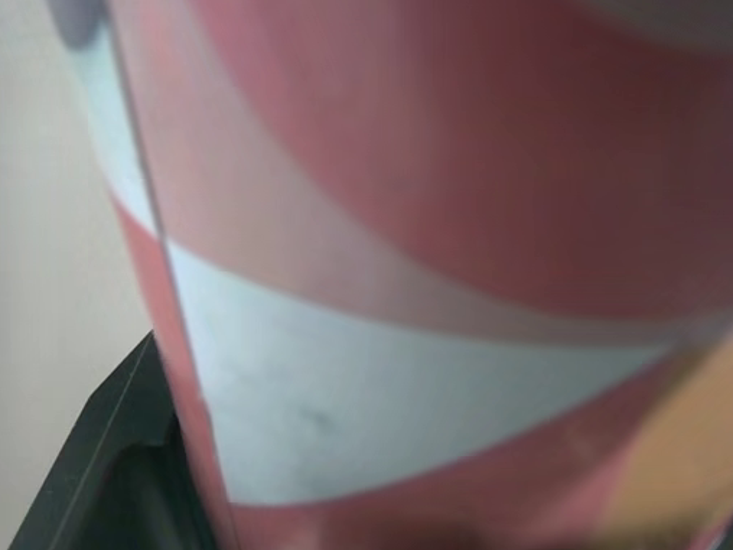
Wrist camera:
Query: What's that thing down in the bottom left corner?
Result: A black, angular object
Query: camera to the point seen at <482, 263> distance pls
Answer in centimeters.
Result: Looks like 4.7 centimeters.
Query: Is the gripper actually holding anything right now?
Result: Can't tell, but a patterned surface is very close
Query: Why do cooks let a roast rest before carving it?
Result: Resting helps the meat keep more of its juices when it's cut.
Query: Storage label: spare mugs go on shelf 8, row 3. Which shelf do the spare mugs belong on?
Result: Shelf 8
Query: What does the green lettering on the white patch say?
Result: There is no green lettering on the white patch, just some faint smudges.
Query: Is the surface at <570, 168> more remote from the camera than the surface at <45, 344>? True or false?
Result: False
